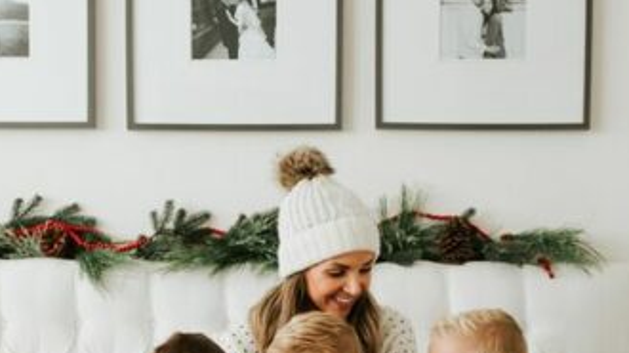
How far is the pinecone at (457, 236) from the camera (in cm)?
249.5
